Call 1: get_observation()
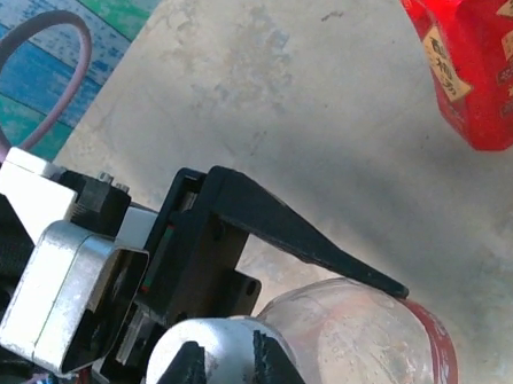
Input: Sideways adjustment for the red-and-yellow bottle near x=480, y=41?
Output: 11.7 cm right
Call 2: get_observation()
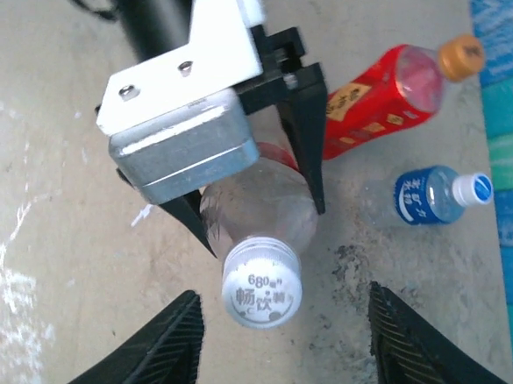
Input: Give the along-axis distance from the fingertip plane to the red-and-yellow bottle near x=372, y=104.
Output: 23.0 cm
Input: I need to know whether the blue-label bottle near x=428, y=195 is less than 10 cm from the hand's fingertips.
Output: no
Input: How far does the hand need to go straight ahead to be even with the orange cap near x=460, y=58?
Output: 18.6 cm
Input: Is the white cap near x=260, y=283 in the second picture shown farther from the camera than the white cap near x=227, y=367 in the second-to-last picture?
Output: yes
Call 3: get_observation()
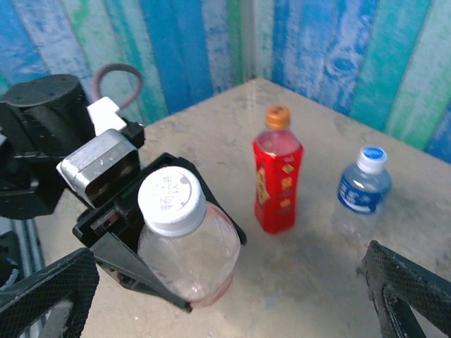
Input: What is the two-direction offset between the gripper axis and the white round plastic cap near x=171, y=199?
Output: 2.7 cm left, then 0.1 cm up
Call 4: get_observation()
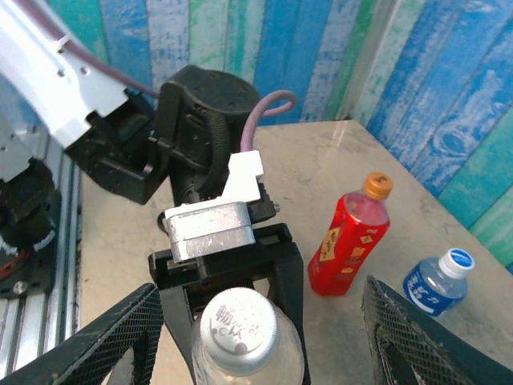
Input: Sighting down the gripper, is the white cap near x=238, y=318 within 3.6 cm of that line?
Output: yes
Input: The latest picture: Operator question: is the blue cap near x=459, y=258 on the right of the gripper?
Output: yes
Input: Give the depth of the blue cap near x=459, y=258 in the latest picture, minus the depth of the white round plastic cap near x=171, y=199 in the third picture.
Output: 23.7 cm
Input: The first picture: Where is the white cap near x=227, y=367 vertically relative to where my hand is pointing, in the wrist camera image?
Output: 0.2 cm down
